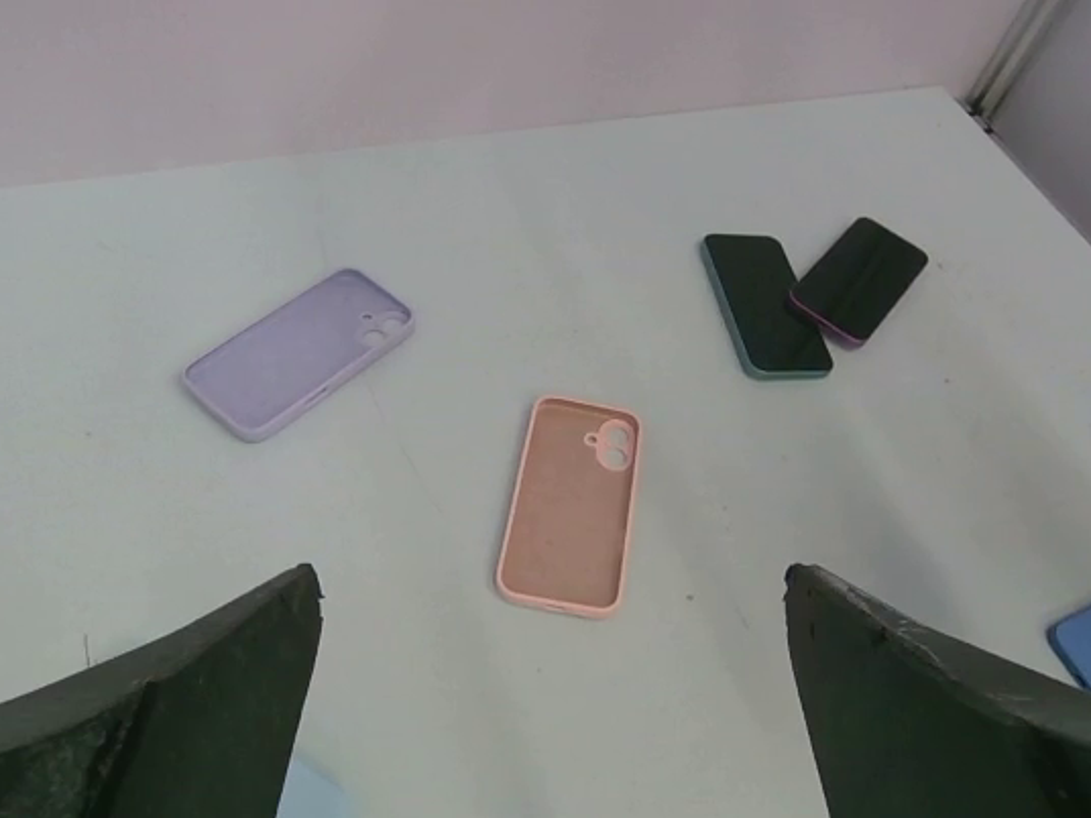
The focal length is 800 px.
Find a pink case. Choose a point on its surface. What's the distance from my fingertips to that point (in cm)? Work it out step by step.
Where the fingertips would meet: at (550, 589), depth ≈ 14.9 cm
Pink case: at (572, 507), depth ≈ 50.3 cm
Forward = object depth - fingertip depth = 50.3 - 14.9 = 35.4 cm
Right of the fingertips ≈ 0.9 cm
Down from the fingertips ≈ -0.9 cm
Straight-line distance = √(forward² + right² + down²) = √(35.4² + 0.9² + (-0.9)²) = 35.4 cm
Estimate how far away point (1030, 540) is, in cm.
54.2
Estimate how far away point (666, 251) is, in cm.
64.1
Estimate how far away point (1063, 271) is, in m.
0.701
